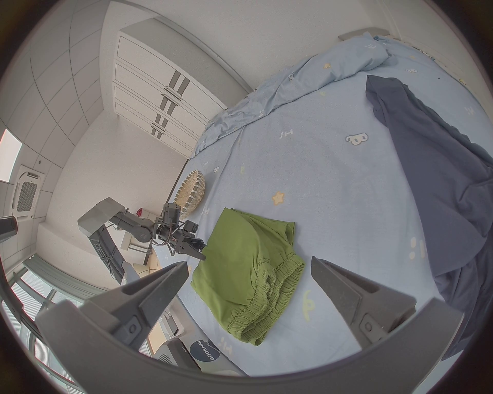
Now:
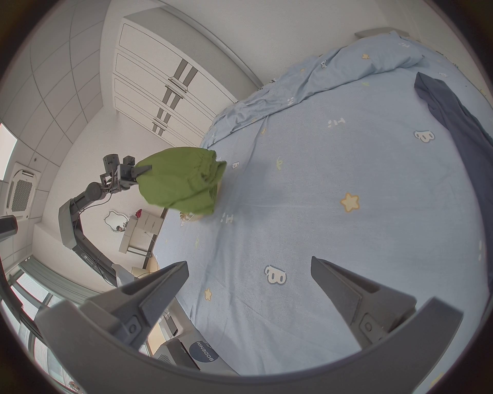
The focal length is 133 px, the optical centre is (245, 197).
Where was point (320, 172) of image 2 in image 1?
[265, 176]
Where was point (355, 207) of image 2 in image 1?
[281, 201]
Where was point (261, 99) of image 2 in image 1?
[239, 111]
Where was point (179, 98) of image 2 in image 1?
[174, 105]
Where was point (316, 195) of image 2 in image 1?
[259, 193]
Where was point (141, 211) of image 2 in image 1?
[141, 210]
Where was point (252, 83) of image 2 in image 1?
[243, 89]
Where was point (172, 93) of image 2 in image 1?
[168, 101]
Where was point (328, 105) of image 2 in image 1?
[286, 117]
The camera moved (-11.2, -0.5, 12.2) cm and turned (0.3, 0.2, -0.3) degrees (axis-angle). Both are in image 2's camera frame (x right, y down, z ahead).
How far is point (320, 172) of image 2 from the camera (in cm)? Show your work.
Match in image 1: (265, 176)
Lens distortion: too large to triangulate
Estimated depth ≈ 27.5 cm
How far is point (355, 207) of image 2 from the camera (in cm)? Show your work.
Match in image 1: (281, 201)
Lens distortion: too large to triangulate
Estimated depth ≈ 19.5 cm
